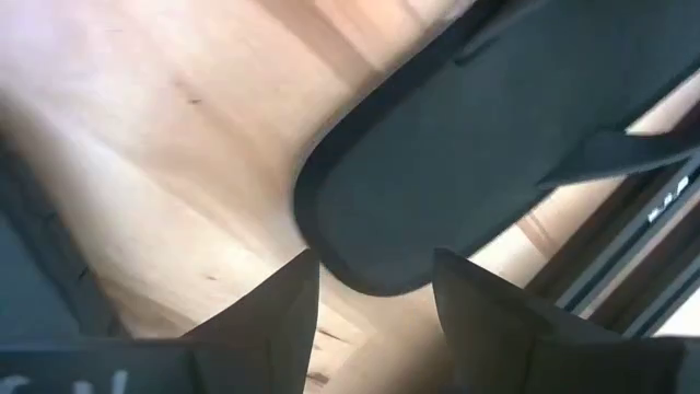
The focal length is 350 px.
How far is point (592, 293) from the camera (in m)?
0.200
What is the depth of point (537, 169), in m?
0.168
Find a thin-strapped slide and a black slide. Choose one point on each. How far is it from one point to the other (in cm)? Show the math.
Thin-strapped slide: pixel (494, 122), depth ≈ 15.6 cm
Black slide: pixel (55, 304), depth ≈ 12.6 cm
Difference across the image ≈ 18.6 cm
Depth difference = 15.6 − 12.6 = 3.0 cm
Straight-line distance = √(difference across the image² + depth difference²) = √(18.6² + 3.0²) = 18.8 cm
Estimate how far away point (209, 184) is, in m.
0.147
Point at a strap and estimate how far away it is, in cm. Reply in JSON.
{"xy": [614, 153], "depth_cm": 16.4}
